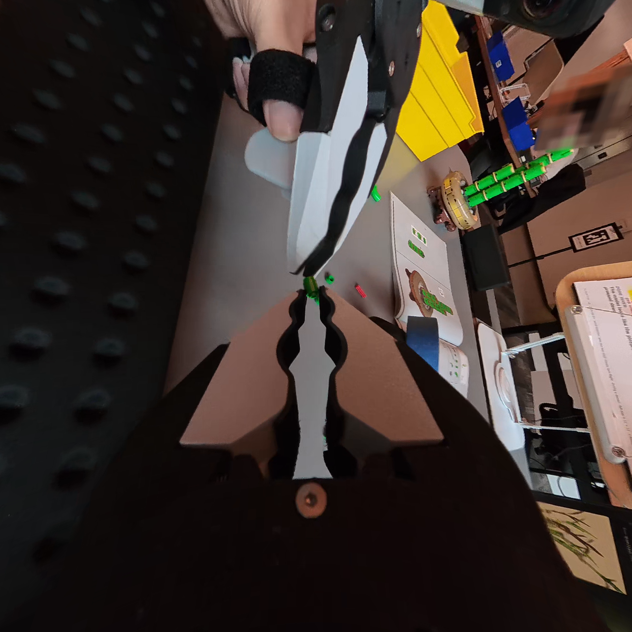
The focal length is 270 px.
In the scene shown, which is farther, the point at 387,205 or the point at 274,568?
the point at 387,205

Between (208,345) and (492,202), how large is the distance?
10.595ft

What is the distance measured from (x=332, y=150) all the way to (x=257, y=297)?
0.11 m

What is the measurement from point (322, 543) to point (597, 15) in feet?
0.67

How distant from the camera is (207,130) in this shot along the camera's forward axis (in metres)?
0.17

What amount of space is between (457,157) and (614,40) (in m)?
6.07

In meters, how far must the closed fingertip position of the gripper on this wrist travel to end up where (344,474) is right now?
0.15

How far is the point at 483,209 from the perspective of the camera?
3845 millimetres

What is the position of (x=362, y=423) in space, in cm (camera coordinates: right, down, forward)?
(1.2, 2.8, 6.8)

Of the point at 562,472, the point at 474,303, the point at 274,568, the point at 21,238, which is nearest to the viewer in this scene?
the point at 274,568

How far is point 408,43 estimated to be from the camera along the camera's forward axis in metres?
0.14

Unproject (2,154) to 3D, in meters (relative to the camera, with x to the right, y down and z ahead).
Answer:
(-0.125, -0.064, 0.106)

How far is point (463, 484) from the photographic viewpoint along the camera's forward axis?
2.20 inches

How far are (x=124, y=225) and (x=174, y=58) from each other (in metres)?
0.13

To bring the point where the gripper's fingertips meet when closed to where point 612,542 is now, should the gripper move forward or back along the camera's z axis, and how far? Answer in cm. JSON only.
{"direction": "forward", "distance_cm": 12.6}

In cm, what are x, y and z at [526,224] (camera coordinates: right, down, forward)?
(389.2, -168.9, 490.2)

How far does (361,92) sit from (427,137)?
416 mm

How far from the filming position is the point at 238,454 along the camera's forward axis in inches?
2.49

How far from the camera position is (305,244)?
13.5cm

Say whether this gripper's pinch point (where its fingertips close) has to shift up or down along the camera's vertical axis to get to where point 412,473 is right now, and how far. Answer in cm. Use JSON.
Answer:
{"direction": "down", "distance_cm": 4.8}

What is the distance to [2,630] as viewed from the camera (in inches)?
3.19

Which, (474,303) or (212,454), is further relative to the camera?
(474,303)

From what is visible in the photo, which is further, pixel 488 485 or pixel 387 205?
pixel 387 205

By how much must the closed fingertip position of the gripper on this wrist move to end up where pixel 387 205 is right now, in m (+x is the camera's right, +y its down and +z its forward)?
(0.102, -0.142, 0.218)

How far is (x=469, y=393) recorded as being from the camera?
0.41 m

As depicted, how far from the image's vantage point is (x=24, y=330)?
9.9 centimetres

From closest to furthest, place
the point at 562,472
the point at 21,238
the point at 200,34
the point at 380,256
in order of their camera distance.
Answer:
the point at 21,238 < the point at 200,34 < the point at 380,256 < the point at 562,472
